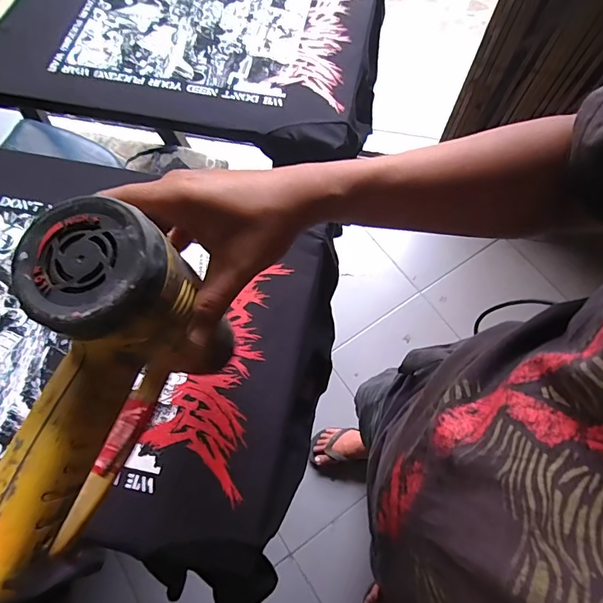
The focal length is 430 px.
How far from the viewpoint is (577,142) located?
0.286 meters

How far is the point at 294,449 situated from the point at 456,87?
7.528 ft

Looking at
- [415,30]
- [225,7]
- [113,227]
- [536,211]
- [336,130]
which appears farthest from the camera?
[415,30]

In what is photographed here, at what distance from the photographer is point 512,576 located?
0.694 feet

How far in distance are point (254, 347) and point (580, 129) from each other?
1.105ft

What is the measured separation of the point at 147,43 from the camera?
61.5cm

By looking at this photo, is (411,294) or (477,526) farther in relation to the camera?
(411,294)

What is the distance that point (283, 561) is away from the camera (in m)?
1.185

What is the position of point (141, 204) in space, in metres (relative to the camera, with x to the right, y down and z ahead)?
(-0.088, -0.054, 0.236)

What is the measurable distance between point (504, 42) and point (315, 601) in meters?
1.622

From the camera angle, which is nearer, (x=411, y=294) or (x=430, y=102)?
(x=411, y=294)

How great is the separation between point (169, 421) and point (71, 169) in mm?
349

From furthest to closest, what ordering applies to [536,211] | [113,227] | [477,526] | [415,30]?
[415,30], [536,211], [477,526], [113,227]

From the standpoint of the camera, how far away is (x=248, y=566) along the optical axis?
1.310 ft

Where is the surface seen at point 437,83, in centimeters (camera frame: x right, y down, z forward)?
(71.5, -114.7, 223.3)

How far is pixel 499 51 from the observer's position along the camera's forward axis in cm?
119.8

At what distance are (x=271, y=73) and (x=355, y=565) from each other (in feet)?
4.011

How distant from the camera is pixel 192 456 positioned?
1.375ft

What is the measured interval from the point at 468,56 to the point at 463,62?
0.115ft

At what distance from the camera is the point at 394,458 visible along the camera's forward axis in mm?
343

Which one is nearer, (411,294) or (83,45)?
(83,45)

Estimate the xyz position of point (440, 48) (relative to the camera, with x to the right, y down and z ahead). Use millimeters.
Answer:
(703, -1275, 2133)

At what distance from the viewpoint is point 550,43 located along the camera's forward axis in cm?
115.0
